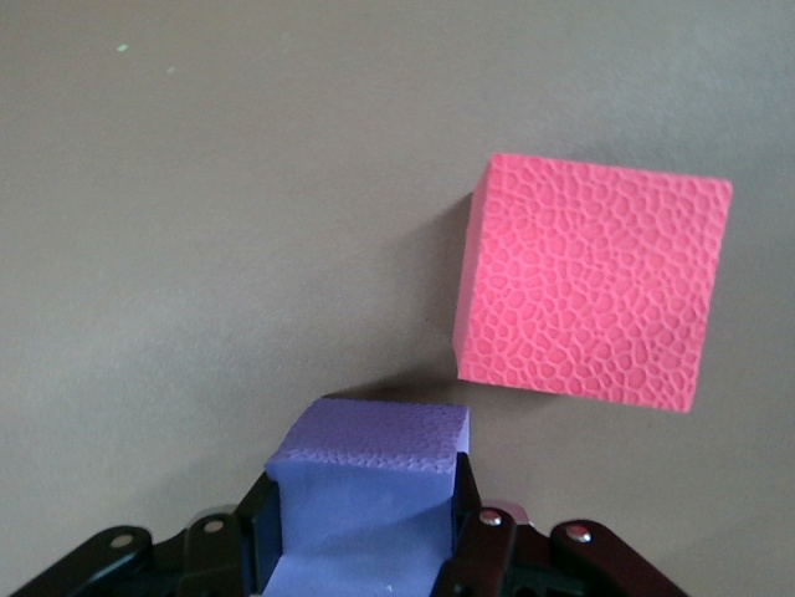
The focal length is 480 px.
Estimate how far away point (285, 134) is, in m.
0.188
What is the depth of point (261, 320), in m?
0.195
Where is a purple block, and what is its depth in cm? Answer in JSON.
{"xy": [363, 472], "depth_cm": 13.0}
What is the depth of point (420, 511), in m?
0.130
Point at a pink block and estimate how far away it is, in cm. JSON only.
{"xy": [591, 260], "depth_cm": 12.2}
